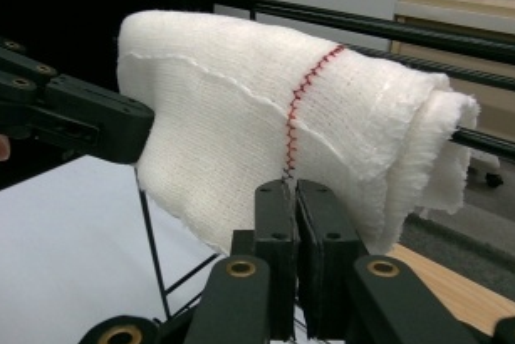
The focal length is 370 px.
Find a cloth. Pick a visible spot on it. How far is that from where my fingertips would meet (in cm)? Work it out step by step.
Where the fingertips would meet: at (288, 207), depth ≈ 11.2 cm
Cloth: at (240, 111), depth ≈ 12.8 cm
Ahead = object depth - fingertip depth = 12.8 - 11.2 = 1.6 cm
Right of the fingertips ≈ -1.5 cm
Down from the fingertips ≈ -3.3 cm
Straight-line distance = √(ahead² + right² + down²) = √(1.6² + (-1.5)² + (-3.3)²) = 4.0 cm
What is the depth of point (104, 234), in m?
0.437
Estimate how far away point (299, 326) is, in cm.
34.4
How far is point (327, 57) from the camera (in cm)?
11.5
